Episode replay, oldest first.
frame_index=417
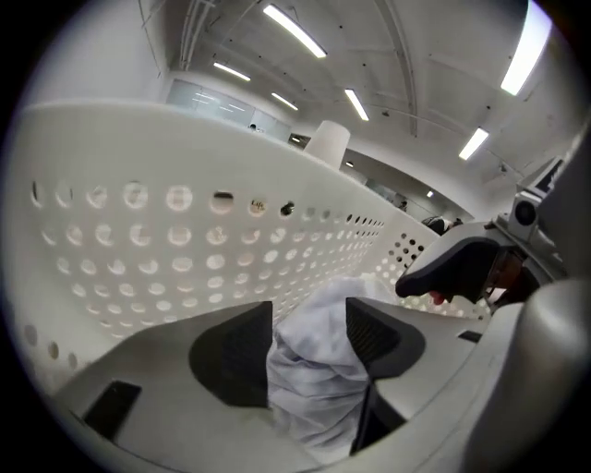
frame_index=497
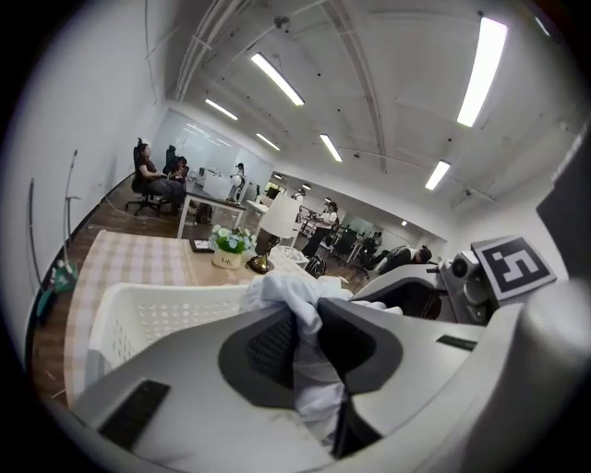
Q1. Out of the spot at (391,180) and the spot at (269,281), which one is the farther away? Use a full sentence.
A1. In terms of distance to the camera, between the spot at (391,180) and the spot at (269,281) the larger belongs to the spot at (391,180).

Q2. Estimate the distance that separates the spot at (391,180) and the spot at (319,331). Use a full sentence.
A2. Taking depth into account, the spot at (391,180) and the spot at (319,331) are 499 cm apart.

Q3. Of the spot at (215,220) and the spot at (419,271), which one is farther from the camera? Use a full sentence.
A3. Of the two, the spot at (419,271) and the spot at (215,220), the farther is the spot at (215,220).

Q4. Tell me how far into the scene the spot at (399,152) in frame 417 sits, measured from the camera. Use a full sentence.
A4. The camera is separated from the spot at (399,152) in frame 417 by 327 cm.

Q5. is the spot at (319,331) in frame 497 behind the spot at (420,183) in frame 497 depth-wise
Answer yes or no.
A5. no

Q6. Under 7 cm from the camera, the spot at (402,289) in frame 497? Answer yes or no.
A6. no

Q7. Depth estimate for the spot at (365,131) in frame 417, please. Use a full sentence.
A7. From the lens, the spot at (365,131) in frame 417 is about 356 cm away.

